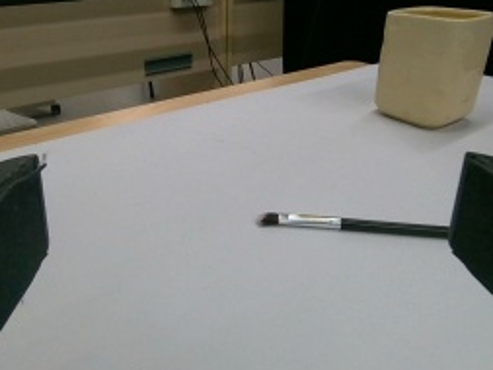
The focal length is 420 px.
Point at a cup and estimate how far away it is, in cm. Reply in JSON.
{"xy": [433, 65], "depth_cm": 40.0}
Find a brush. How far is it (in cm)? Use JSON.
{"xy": [355, 224], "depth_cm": 27.7}
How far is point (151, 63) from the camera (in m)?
1.61
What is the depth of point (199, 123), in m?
0.45
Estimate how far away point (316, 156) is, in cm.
37.7
